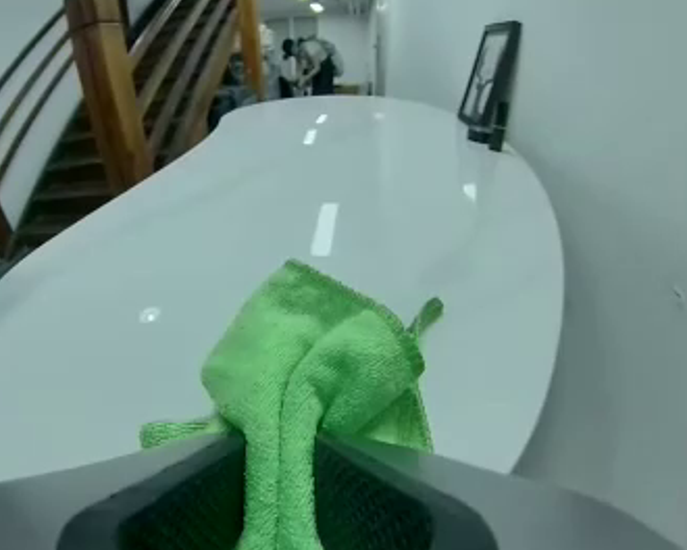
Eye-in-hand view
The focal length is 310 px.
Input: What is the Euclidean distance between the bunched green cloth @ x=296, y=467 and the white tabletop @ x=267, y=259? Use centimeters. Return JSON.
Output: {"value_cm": 15.1}
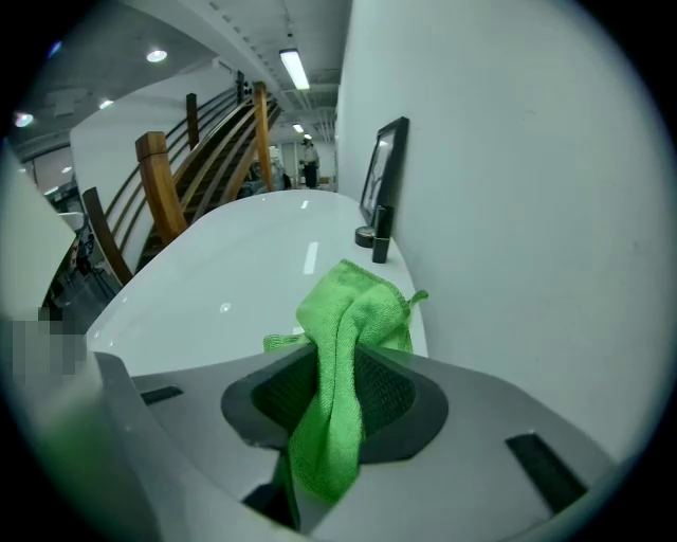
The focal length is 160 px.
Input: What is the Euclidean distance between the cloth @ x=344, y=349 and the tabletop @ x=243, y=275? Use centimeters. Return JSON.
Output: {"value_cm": 16.6}
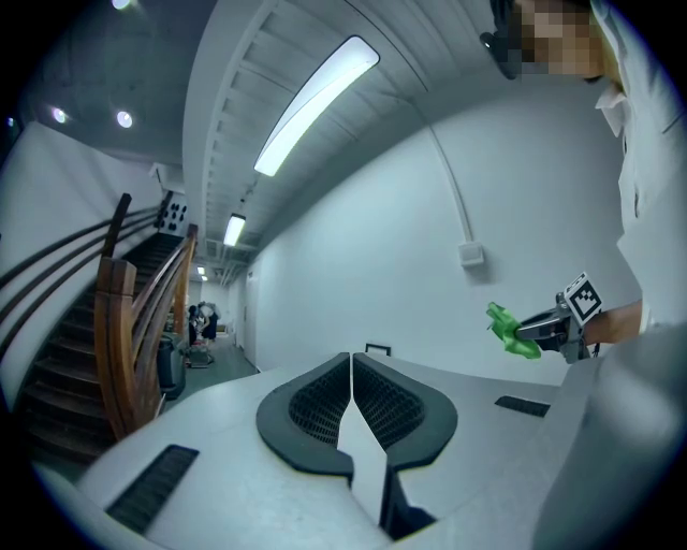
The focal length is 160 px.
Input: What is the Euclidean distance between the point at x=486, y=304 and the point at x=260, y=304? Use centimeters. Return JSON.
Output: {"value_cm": 266.9}
